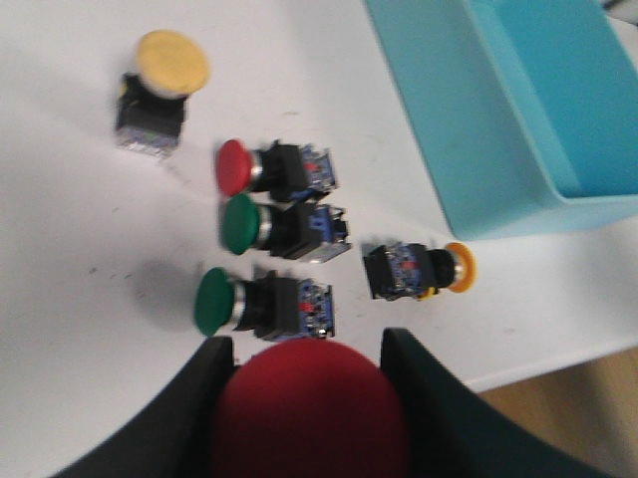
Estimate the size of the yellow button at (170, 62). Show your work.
Physical span ≈ 3.4 cm
Edges: (137, 62), (207, 62)
Apparent span = 207 − 137 = 70 px
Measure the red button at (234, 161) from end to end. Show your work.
Physical span ≈ 3.3 cm
Edges: (234, 139), (234, 194)
Apparent span = 194 − 139 = 55 px
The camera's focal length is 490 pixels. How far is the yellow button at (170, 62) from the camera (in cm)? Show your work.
Depth = focal length × physical span ÷ apparent span = 490 × 3.4 ÷ 70 = 23.8 cm
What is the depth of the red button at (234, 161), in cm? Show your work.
Depth = focal length × physical span ÷ apparent span = 490 × 3.3 ÷ 55 = 29.4 cm
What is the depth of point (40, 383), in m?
0.229
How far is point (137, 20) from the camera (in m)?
0.328
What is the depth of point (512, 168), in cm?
34.4
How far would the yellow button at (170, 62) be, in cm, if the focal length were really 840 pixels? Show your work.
Depth = focal length × physical span ÷ apparent span = 840 × 3.4 ÷ 70 = 40.8 cm
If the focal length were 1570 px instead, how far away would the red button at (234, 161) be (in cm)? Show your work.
Depth = focal length × physical span ÷ apparent span = 1570 × 3.3 ÷ 55 = 94.2 cm
